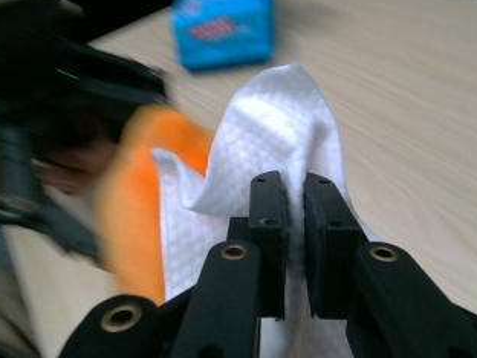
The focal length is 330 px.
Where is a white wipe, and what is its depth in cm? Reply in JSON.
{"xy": [277, 135], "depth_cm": 12.3}
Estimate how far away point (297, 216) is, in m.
0.094
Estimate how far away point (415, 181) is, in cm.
25.4
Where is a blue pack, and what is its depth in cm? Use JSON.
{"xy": [222, 19], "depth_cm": 36.1}
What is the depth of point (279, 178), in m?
0.103
